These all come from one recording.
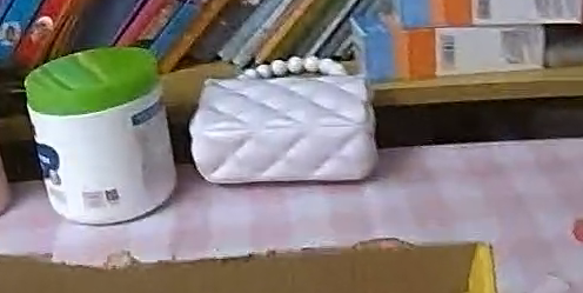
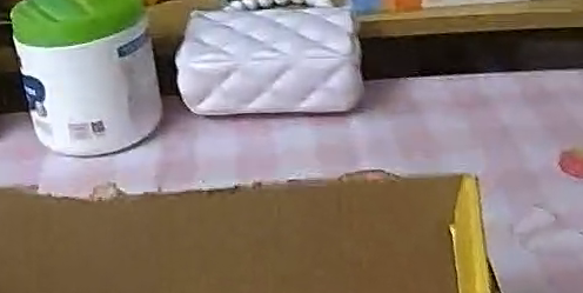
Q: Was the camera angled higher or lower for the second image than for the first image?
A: Lower
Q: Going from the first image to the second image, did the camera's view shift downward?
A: Yes
